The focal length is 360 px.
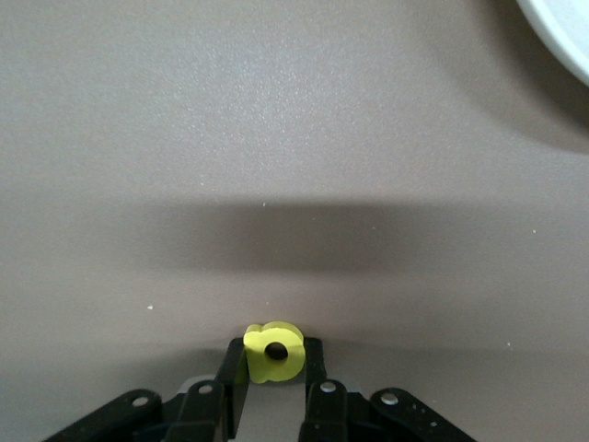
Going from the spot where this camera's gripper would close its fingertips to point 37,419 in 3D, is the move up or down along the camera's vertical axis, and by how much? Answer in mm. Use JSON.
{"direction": "down", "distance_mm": 25}

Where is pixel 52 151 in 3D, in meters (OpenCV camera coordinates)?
(-0.098, -0.029, 0.141)

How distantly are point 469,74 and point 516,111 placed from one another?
25mm

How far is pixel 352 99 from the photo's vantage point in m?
0.14

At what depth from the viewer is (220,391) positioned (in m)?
0.12

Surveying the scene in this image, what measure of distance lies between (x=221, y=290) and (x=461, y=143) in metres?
0.12

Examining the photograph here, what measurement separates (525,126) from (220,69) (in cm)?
12.3

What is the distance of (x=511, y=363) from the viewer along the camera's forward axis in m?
0.16

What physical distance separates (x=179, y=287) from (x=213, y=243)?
24mm

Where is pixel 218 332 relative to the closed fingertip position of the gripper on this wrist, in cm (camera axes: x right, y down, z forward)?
(-2.4, -1.6, -1.0)

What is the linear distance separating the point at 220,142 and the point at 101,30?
0.199 ft

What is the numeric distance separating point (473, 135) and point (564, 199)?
0.157ft

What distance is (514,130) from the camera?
14.2 centimetres

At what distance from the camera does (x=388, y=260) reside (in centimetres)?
15.0

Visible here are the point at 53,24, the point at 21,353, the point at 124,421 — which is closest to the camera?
the point at 124,421

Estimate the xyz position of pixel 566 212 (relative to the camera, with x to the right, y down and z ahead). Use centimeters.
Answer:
(11.2, -0.5, 14.8)

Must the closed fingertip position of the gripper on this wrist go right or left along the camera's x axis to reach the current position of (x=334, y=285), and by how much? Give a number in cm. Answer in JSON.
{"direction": "right", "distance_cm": 2.6}

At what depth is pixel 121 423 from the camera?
0.323ft

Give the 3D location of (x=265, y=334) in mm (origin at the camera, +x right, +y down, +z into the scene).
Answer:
(-13, 45, 148)

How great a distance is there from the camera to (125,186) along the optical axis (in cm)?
14.4

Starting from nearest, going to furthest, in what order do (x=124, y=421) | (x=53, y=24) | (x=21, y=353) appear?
1. (x=124, y=421)
2. (x=53, y=24)
3. (x=21, y=353)

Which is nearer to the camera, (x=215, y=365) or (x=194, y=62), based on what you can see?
(x=194, y=62)

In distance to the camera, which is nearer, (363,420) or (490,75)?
(363,420)

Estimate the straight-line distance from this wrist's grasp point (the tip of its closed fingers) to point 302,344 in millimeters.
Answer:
23

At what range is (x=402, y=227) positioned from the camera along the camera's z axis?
148 millimetres

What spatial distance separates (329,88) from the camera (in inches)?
5.47
